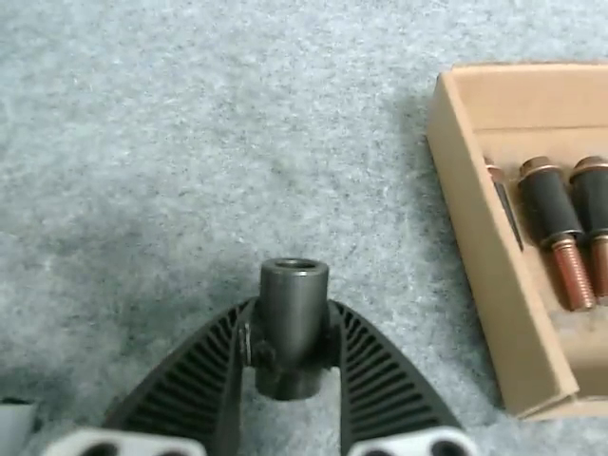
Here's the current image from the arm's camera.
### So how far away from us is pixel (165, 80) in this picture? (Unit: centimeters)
25.7cm.

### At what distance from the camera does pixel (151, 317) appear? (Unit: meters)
Roughly 0.173m.

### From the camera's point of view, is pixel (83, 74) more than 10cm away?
Yes.

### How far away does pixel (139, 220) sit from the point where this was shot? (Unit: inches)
I'd say 7.8in.

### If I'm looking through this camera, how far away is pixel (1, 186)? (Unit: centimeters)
20.8cm, roughly.

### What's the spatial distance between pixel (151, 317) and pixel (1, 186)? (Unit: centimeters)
Close to 10.9cm.

